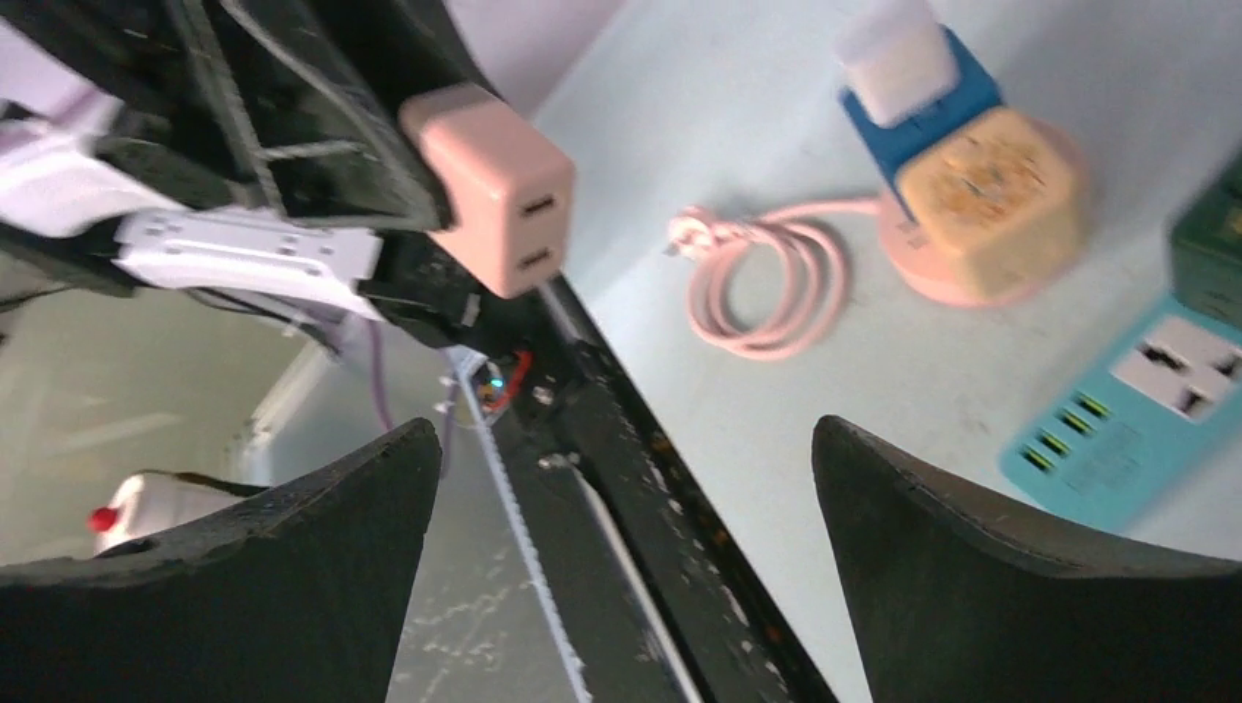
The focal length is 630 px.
**With x increasing toward the image's left edge, which of the plug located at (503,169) or the teal power strip has the larger x?**
the plug

**In a coordinate system for this image where y increases upward, would the plug get a higher y value than the teal power strip?**
yes

**Suppose a gust pushed the dark green socket cube located at (1209,226) leftward in the camera's view. Would that bring it nearer to the plug side to side?**
yes

**Which side of the image centre has room free of the dark green socket cube located at (1209,226), right or left?**
left

**Would the teal power strip be in the half of this photo touching the neighbouring image if the neighbour went on the left?**
no

**With y measured upward from the image's bottom edge, is the y of the teal power strip less than the y of the dark green socket cube located at (1209,226)?**
yes

